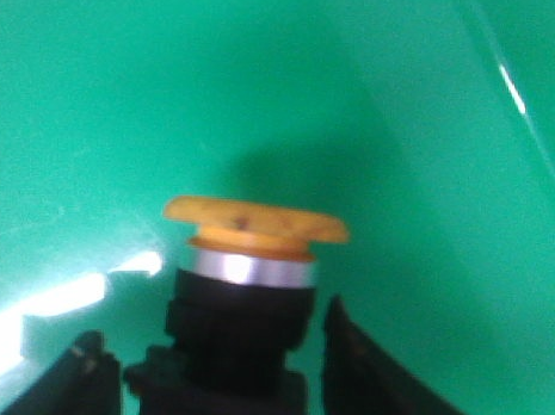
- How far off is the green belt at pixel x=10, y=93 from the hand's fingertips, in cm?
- 9.0 centimeters
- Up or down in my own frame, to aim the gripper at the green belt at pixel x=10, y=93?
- up
